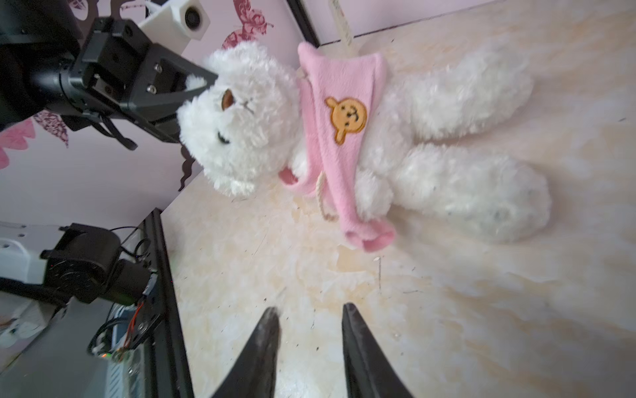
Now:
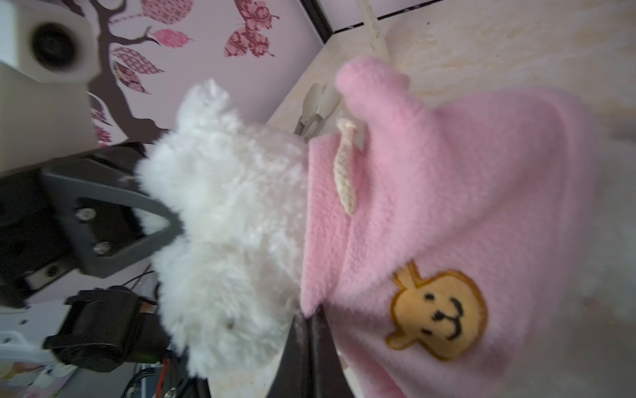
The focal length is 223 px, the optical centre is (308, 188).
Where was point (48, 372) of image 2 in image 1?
[12, 331]
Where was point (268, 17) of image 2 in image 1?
[263, 24]
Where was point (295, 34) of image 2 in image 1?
[287, 42]
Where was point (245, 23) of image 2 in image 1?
[242, 26]
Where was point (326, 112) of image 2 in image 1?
hidden
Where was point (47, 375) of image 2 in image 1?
[11, 334]
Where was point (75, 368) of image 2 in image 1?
[42, 329]
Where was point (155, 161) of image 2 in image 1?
moved
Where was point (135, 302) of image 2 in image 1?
[118, 244]
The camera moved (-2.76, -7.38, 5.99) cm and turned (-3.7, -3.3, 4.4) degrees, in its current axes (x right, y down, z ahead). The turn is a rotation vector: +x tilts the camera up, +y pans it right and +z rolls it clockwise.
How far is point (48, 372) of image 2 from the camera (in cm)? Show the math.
Same point in image 1: (12, 331)
Lens distortion: small, but non-square pixels can throw off triangulation
Estimated depth ≈ 52.5 cm
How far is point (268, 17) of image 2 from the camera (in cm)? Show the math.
Same point in image 1: (263, 24)
Lens distortion: small, but non-square pixels can throw off triangulation
Estimated depth ≈ 61.6 cm
